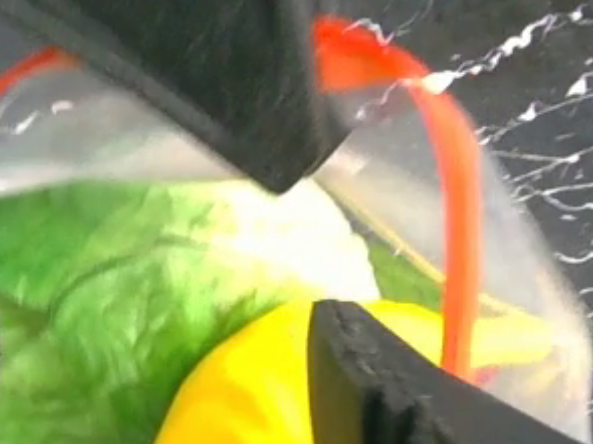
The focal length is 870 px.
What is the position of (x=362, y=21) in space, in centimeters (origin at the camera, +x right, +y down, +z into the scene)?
(3.3, -10.4, 45.9)

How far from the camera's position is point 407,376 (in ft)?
0.347

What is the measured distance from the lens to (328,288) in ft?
0.579

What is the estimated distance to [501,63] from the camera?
18.37 inches

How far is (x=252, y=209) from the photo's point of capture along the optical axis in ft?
0.609

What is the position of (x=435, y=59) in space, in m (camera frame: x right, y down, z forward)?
(0.070, -0.084, 0.460)

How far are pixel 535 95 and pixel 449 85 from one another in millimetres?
46

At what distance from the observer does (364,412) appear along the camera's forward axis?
10.5 centimetres

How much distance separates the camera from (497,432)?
9.0 cm

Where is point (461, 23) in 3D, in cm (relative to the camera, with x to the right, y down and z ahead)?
(8.5, -10.5, 47.1)

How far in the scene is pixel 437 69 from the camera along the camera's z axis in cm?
45.7

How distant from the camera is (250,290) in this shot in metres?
0.174

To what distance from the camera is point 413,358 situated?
114 millimetres
